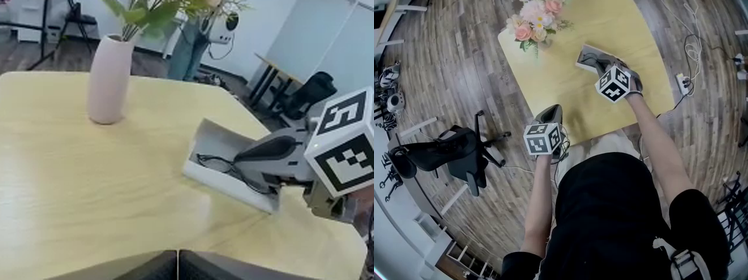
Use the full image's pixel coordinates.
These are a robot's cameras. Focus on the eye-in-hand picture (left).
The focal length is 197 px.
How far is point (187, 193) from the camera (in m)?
0.265
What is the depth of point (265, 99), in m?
3.127
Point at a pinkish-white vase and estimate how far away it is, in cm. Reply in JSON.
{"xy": [108, 77], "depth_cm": 25.0}
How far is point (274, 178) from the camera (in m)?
0.241
